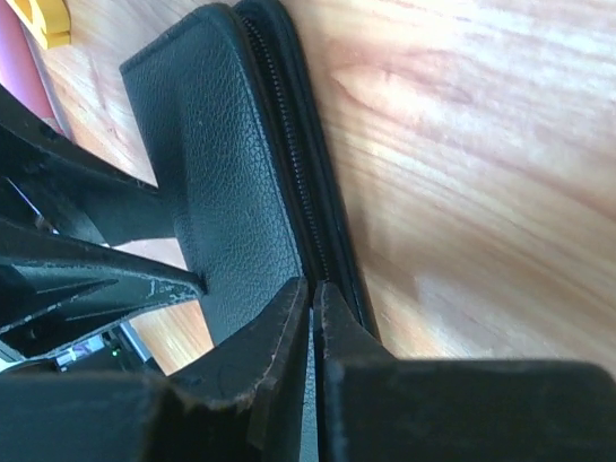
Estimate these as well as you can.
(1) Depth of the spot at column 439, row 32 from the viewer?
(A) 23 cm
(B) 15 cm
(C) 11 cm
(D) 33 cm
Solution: C
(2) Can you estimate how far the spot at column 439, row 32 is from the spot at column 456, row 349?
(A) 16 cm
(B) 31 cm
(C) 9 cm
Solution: C
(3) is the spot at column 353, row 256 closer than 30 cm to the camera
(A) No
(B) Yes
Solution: B
